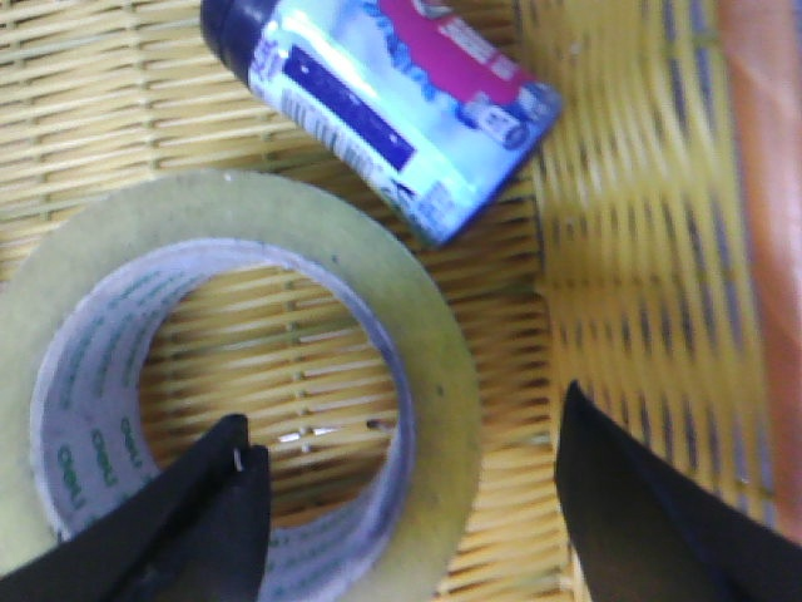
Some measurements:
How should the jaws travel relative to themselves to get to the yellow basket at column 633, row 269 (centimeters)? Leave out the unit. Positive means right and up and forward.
(5.4, 2.2, 4.4)
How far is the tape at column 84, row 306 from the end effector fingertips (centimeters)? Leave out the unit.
7.7
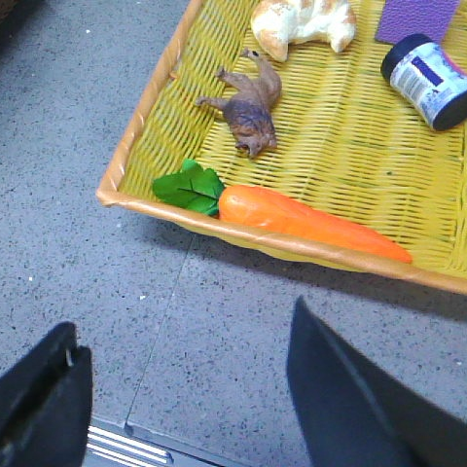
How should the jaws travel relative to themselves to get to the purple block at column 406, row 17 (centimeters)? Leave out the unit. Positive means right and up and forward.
(20.6, 9.2, 38.9)
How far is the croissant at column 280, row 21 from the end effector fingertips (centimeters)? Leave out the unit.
40.7
